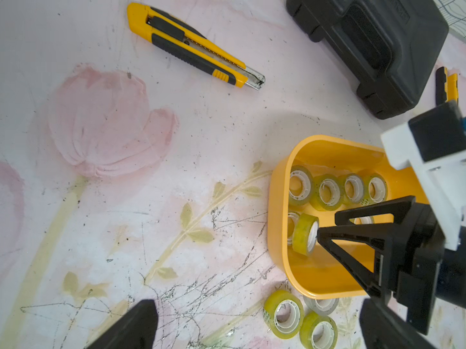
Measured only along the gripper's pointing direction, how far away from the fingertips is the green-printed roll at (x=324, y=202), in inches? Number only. 7.3
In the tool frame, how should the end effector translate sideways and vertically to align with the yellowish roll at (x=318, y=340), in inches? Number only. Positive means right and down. 3.0, 7.9
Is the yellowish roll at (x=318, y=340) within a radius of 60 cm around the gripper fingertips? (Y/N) Y
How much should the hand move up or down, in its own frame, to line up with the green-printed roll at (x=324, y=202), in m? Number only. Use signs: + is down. 0.056
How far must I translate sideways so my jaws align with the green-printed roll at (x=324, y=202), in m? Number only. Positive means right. 0.086
